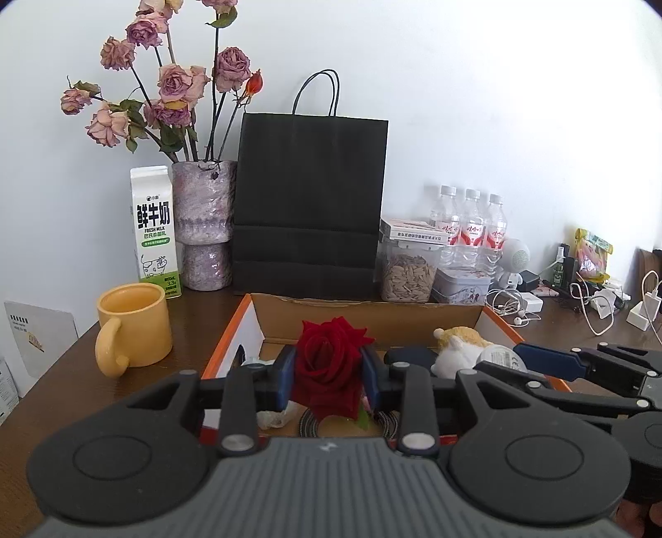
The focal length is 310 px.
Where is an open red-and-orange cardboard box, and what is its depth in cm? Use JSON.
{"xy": [372, 309], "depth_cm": 39.4}
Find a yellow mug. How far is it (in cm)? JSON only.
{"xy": [132, 330], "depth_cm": 29.9}
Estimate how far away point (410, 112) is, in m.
0.57
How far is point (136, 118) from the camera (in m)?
0.42
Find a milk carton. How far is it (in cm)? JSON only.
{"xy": [154, 231], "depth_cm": 45.5}
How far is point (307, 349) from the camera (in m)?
0.15
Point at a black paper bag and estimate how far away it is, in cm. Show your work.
Pixel: (310, 207)
Edge pixels: (237, 176), (382, 189)
Size in pixels = √((382 - 237)² + (189 - 176)²) = 146 px
Real size ≈ 24.8 cm
Distance = focal length × real size / size in pixels = 310 × 24.8 / 146 = 52.7 cm
